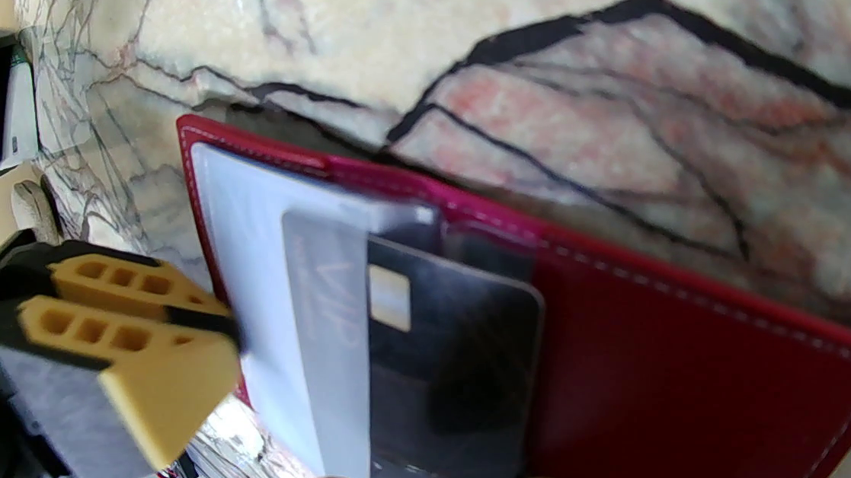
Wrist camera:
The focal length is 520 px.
Drawing a vertical divider line midway between the dark card seen at column 450, row 362 and the grey card seen at column 321, row 300, which side of it is the dark card seen at column 450, row 362 on, left or right? -> Right.
If this camera image were flipped horizontally twice, which side of the grey card seen at column 321, row 300 would the dark card seen at column 450, row 362 be on: left or right? -> Right.
